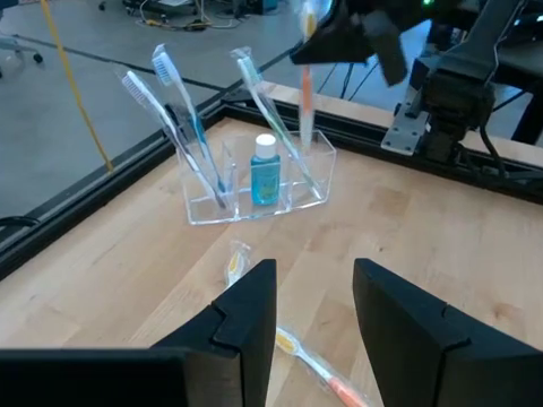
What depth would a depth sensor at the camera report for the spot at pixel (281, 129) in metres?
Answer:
0.44m
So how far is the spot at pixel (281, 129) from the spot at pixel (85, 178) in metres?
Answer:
1.82m
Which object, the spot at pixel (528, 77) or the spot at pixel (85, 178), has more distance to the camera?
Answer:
the spot at pixel (85, 178)
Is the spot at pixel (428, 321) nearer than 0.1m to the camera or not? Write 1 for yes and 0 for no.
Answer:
1
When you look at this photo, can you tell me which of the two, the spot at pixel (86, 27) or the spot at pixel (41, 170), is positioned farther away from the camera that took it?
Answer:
the spot at pixel (86, 27)
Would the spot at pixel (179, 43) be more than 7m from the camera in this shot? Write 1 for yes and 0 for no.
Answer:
0
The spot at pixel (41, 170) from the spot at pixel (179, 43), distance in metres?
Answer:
2.28m
